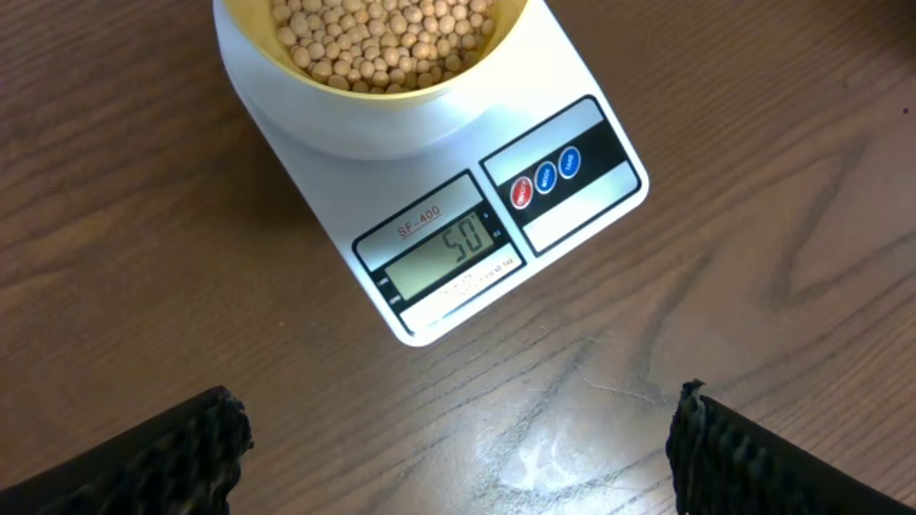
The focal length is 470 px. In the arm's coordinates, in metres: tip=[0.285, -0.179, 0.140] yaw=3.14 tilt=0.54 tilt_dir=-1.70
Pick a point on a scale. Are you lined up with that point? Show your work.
Scale: pixel (450, 219)
Going straight down, the gripper lands at: (437, 344)
Error right in the image: about 0.005 m
Error up in the image: about 0.062 m
Image right, in the arm's axes = (cos(yaw), sin(yaw)) = (cos(3.14), sin(3.14)) = (-1.000, 0.002)
Image up, in the arm's axes = (-sin(yaw), cos(yaw)) = (-0.002, -1.000)
Move = error right * image right + error up * image up = 0.005 * (-1.000, 0.002) + 0.062 * (-0.002, -1.000) = (-0.005, -0.062) m
New position = tip + move = (0.285, -0.179) + (-0.005, -0.062) = (0.280, -0.241) m
Length of the move = sqrt((-0.005)^2 + (-0.062)^2) = 0.062 m
Lined up (within 0.02 m)? 0.062 >= 0.02, so no
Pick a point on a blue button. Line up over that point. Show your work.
Blue button: pixel (570, 158)
Going straight down, the gripper lands at: (437, 344)
Error right in the image: about 0.064 m
Error up in the image: about 0.094 m
Image right, in the arm's axes = (cos(yaw), sin(yaw)) = (cos(3.14), sin(3.14)) = (-1.000, 0.002)
Image up, in the arm's axes = (-sin(yaw), cos(yaw)) = (-0.002, -1.000)
Move = error right * image right + error up * image up = 0.064 * (-1.000, 0.002) + 0.094 * (-0.002, -1.000) = (-0.064, -0.094) m
New position = tip + move = (0.285, -0.179) + (-0.064, -0.094) = (0.221, -0.273) m
Length of the move = sqrt((-0.064)^2 + (-0.094)^2) = 0.114 m
Lined up before the move (within 0.02 m)? 0.114 >= 0.02, so no
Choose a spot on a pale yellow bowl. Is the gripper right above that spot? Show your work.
Pale yellow bowl: pixel (252, 20)
Going straight down, the gripper lands at: (437, 344)
Error right in the image: about -0.070 m
Error up in the image: about 0.124 m
Image right, in the arm's axes = (cos(yaw), sin(yaw)) = (cos(3.14), sin(3.14)) = (-1.000, 0.002)
Image up, in the arm's axes = (-sin(yaw), cos(yaw)) = (-0.002, -1.000)
Move = error right * image right + error up * image up = -0.070 * (-1.000, 0.002) + 0.124 * (-0.002, -1.000) = (0.070, -0.124) m
New position = tip + move = (0.285, -0.179) + (0.070, -0.124) = (0.355, -0.303) m
Length of the move = sqrt(0.070^2 + (-0.124)^2) = 0.142 m
Lined up (within 0.02 m)? 0.142 >= 0.02, so no
